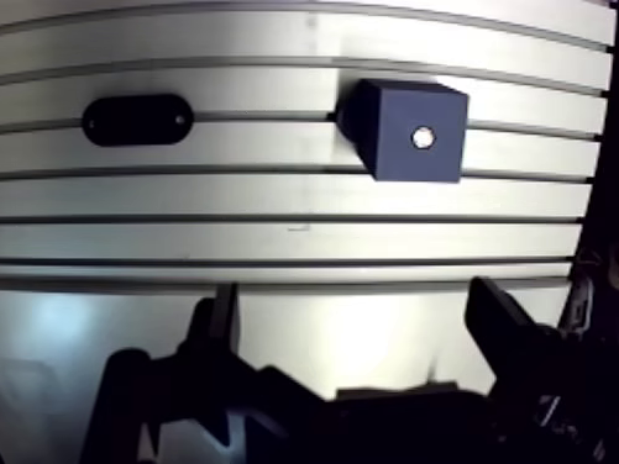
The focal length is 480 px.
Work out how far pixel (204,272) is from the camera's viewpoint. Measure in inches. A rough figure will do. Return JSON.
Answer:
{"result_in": 19}
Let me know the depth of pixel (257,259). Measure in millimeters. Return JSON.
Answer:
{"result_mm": 479}
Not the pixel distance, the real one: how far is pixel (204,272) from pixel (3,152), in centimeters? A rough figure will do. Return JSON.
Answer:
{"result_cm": 25}
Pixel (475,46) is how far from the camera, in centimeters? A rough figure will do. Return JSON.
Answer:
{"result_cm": 40}
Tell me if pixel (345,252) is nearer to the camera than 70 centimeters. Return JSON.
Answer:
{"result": true}
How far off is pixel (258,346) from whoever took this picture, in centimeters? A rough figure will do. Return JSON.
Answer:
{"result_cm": 51}
